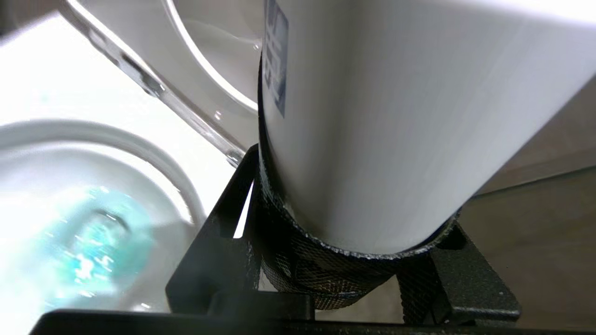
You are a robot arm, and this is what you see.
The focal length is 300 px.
Input: Which is the closer of the two, the point at (473, 270) or the point at (47, 81)?
Output: point at (473, 270)
Input: camera to the point at (157, 149) distance pls
In centimetres, please. Number only.
Output: 38.4
Input: Not the pixel distance, the real one: how far is the point at (121, 264) from the point at (44, 57)? In centimetres, please. Number only.
Output: 31.0
Input: How far is the point at (133, 22) from me, looking through this camera? In centimetres, please. Number only.
Output: 32.2
Input: which of the point at (121, 264) and the point at (12, 68) does the camera see from farther away
Output: point at (121, 264)
Input: Checking: how far is the point at (44, 57) from my camera right now? In centimetres, please. Number only.
Output: 34.7
Input: Measure the straight-line distance from the point at (473, 270) to the point at (47, 81). In centimetres, please. Number only.
Output: 44.4
